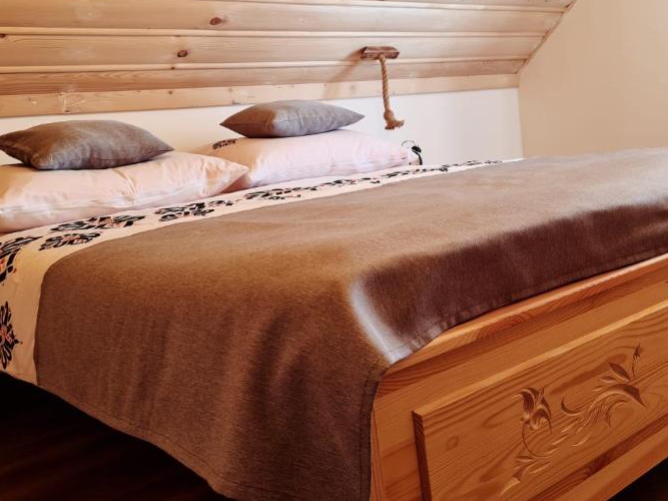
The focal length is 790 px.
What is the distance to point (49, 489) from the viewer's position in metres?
1.91

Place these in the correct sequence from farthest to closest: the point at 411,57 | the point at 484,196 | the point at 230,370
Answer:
the point at 411,57 > the point at 484,196 > the point at 230,370

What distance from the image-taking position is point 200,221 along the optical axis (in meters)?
1.75

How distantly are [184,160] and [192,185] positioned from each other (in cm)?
11

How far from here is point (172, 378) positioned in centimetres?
117

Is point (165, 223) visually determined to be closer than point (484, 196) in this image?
No

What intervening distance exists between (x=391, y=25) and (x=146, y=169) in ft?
4.91

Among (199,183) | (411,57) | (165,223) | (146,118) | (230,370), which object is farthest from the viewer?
(411,57)

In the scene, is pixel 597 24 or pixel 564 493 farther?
pixel 597 24

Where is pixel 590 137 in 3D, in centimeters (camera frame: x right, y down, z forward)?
(136, -60, 411)

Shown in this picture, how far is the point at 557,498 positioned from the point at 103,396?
0.76m

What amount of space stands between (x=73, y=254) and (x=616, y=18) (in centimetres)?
316

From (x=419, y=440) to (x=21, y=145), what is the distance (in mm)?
1731

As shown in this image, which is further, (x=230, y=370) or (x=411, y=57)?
(x=411, y=57)

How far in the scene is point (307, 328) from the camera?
95 centimetres

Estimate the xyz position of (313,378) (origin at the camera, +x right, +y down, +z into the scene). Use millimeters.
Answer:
(-23, 151, 934)

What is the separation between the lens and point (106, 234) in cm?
181

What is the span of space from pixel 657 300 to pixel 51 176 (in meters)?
1.61

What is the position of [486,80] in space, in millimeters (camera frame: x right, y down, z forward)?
(822, -917, 4217)

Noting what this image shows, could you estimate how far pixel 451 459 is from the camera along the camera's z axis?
40.1 inches

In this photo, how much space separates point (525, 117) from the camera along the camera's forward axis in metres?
4.40

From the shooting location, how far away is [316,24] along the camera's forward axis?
10.4 ft

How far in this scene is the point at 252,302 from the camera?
3.41 feet
